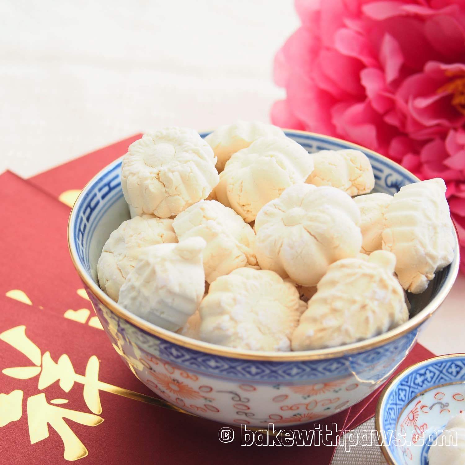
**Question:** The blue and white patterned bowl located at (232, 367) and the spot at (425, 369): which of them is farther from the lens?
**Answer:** The spot at (425, 369)

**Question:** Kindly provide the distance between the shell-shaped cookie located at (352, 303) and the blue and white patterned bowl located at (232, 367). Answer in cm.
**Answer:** 3.9 cm

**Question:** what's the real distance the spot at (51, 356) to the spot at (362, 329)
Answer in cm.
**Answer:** 12.9 cm

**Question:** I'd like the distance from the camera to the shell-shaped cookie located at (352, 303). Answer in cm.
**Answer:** 22.6 cm

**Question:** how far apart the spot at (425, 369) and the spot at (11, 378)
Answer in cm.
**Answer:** 14.5 cm

